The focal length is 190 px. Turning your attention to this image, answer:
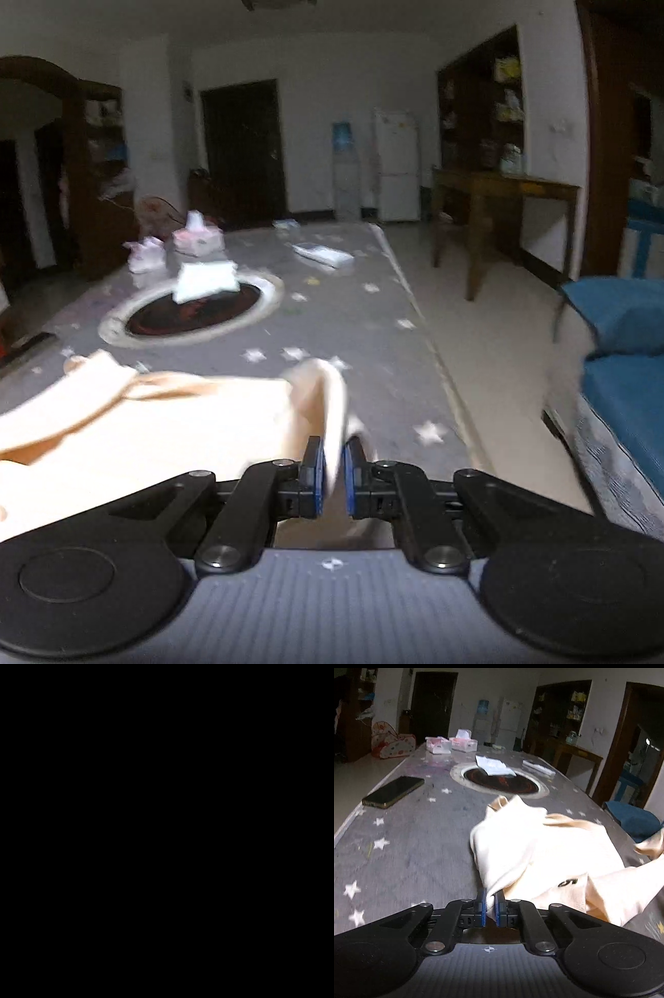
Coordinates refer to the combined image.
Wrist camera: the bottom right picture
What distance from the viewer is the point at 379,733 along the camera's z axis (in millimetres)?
2936

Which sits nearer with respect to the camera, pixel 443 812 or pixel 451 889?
pixel 451 889

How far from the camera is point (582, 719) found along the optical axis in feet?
8.289

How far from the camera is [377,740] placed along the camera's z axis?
298.1 cm

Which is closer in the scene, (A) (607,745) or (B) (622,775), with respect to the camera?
(A) (607,745)

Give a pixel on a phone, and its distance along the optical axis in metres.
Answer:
(393, 791), 0.362 metres

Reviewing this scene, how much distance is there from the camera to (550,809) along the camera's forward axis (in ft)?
1.490

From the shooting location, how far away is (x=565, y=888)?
173mm

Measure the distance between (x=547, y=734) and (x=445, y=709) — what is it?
256.3 centimetres

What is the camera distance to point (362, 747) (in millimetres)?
2706

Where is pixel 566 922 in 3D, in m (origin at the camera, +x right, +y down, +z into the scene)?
(0.030, 0.039, 0.072)

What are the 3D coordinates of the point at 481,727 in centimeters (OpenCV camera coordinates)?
(-41.0, -268.4, 425.3)

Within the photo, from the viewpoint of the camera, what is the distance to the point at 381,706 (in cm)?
267.5

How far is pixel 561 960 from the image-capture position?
51mm

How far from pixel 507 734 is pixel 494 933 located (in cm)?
471.2

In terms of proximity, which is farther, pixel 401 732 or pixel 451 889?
pixel 401 732

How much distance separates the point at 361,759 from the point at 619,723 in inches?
168.73

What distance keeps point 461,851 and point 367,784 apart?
233.6cm

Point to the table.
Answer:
(400,850)
